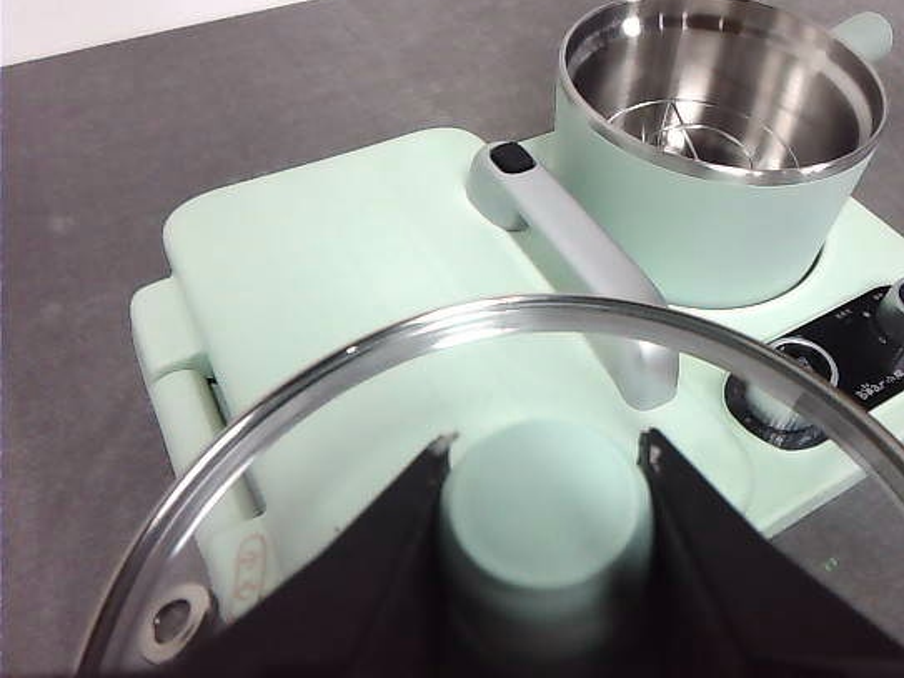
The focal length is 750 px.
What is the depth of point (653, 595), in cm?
9.9
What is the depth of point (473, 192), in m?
0.37
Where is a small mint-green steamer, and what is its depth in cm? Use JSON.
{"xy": [720, 120], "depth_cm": 43.4}
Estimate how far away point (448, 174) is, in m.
0.39
